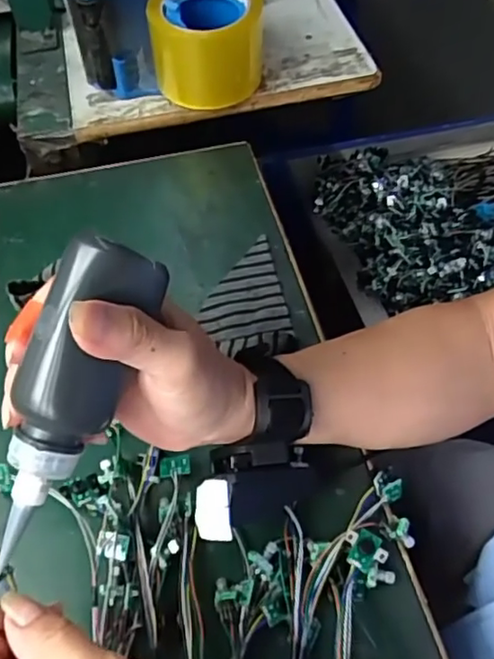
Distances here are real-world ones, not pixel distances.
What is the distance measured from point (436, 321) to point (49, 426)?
0.843ft

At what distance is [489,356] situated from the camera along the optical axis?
39.9 cm

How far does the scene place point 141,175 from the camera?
1.787 ft

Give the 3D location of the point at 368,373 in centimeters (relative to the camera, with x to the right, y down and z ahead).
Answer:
(7.2, 2.6, 35.9)

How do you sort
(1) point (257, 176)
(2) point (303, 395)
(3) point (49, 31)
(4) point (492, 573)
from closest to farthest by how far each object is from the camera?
(2) point (303, 395) → (4) point (492, 573) → (1) point (257, 176) → (3) point (49, 31)

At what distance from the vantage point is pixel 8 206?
20.58 inches

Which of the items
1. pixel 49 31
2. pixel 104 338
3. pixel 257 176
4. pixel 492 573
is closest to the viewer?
pixel 104 338

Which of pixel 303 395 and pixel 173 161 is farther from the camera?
pixel 173 161

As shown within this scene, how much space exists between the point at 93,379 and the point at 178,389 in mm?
38

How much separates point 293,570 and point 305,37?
52.6 cm

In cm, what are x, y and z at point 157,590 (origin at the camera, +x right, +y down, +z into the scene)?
(-5.0, 14.5, 33.7)

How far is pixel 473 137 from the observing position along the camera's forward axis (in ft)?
2.855

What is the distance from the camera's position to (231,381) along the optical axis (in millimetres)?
300

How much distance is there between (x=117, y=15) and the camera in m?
0.547

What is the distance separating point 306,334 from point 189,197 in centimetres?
17.5

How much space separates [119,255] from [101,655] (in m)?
0.161

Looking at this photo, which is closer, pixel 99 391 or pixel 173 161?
pixel 99 391

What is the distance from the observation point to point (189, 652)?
31.9 centimetres

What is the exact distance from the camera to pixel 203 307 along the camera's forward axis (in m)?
0.459

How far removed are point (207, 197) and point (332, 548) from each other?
310mm

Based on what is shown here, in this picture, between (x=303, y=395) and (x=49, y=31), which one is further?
(x=49, y=31)

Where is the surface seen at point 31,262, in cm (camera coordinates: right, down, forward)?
(-17.8, -5.6, 48.7)

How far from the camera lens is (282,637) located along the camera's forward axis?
13.27 inches
